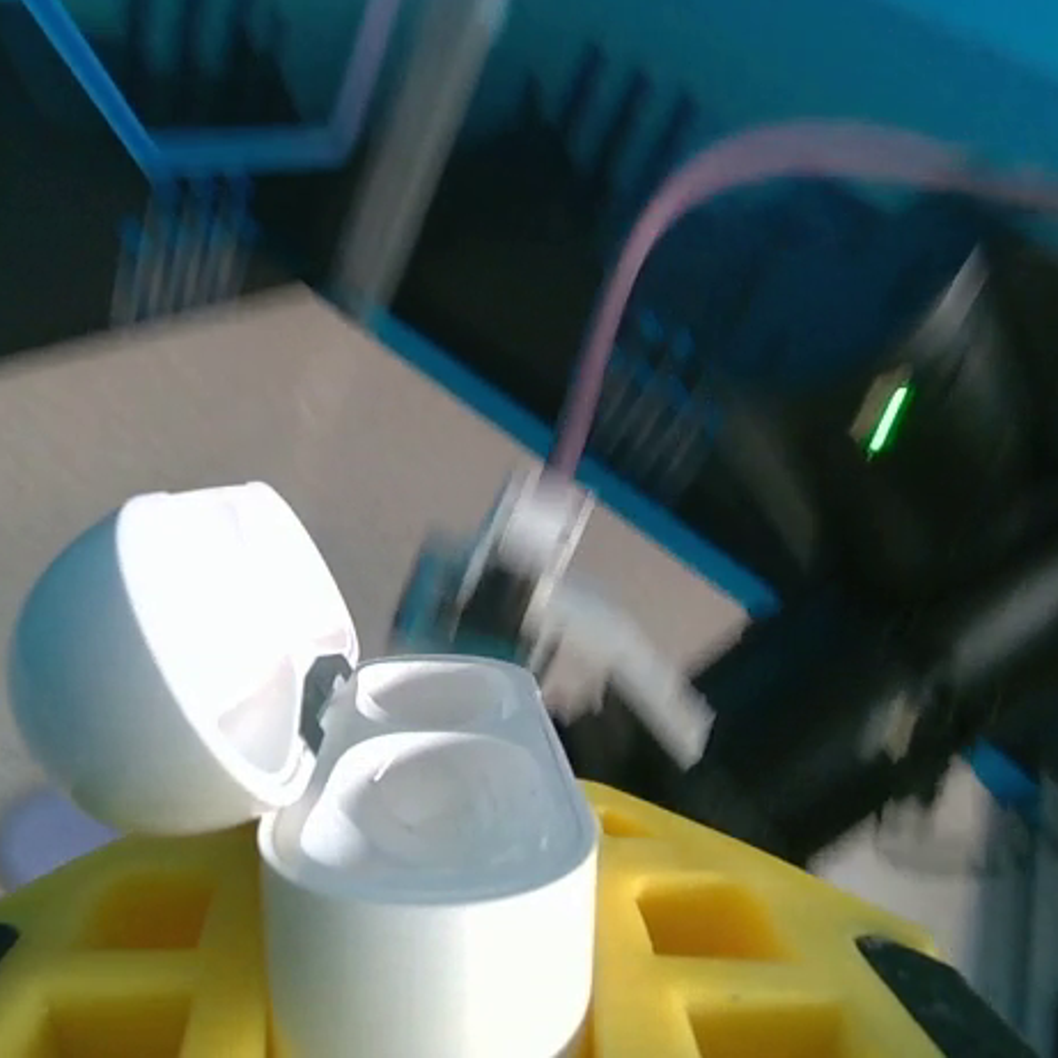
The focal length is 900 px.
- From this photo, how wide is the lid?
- 2.3 centimetres
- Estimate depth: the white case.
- 5.4 centimetres
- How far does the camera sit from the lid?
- 6.0 centimetres
